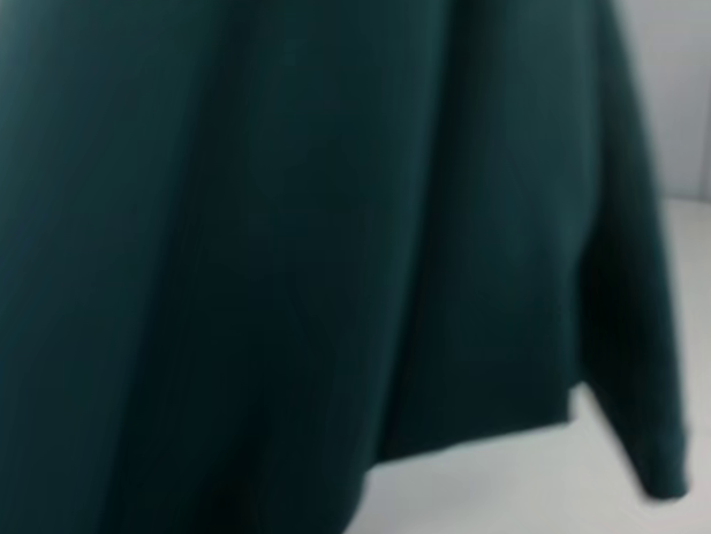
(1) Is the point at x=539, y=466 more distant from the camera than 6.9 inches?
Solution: yes
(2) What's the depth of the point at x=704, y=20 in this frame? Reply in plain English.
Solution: Depth: 35.4 inches.
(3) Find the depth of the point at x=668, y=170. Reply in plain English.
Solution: I'd say 38.3 inches.
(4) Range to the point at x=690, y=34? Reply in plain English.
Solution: The point at x=690, y=34 sits about 36.0 inches away.
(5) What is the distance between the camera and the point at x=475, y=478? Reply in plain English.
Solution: 14.2 inches from the camera.
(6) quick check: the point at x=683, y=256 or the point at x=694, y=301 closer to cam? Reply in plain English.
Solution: the point at x=694, y=301
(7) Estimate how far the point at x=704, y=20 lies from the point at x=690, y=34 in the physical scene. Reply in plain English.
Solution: It comes to 0.9 inches.
